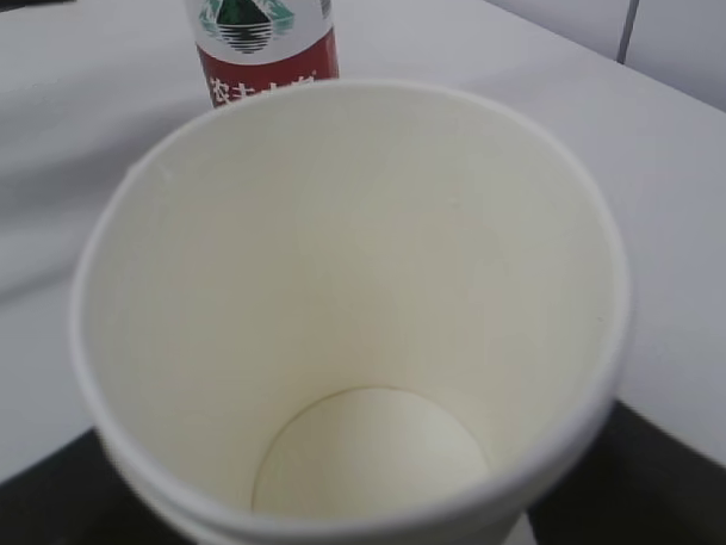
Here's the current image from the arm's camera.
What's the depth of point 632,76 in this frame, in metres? Approx. 0.386 m
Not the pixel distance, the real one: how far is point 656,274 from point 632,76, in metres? Approx. 0.191 m
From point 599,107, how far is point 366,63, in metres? Approx. 0.175 m
